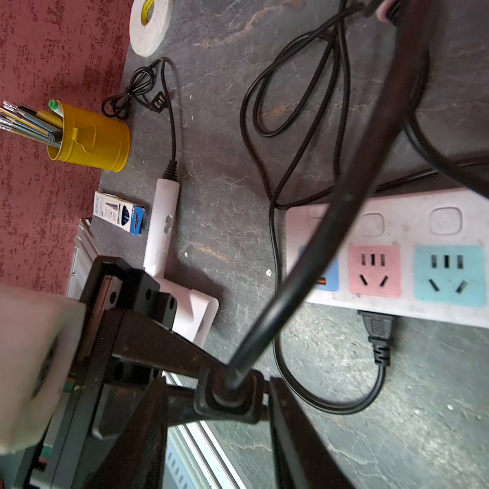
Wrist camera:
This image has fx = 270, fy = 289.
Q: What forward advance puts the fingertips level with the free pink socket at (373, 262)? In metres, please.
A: 0.111
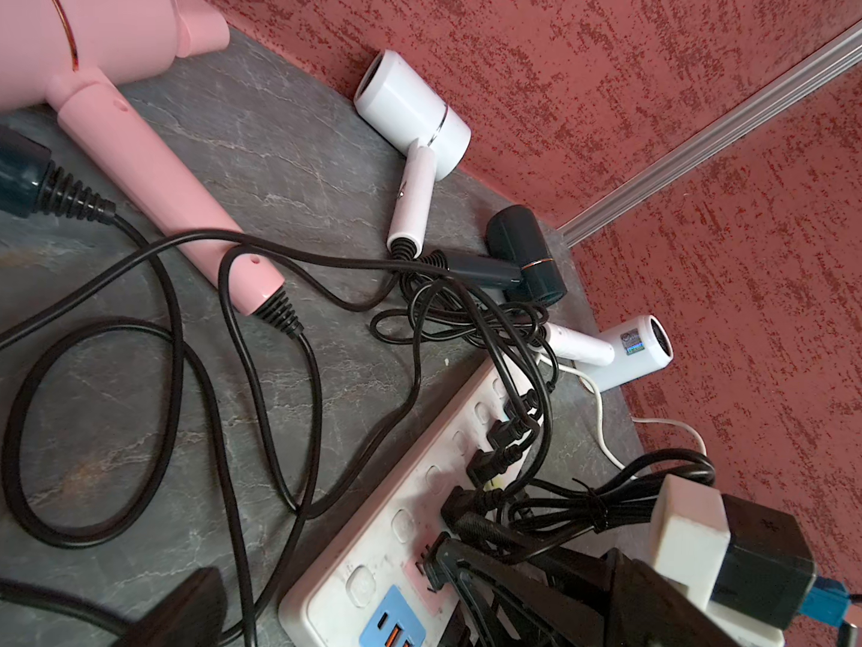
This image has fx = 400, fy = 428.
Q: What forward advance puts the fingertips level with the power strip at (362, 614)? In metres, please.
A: 0.065
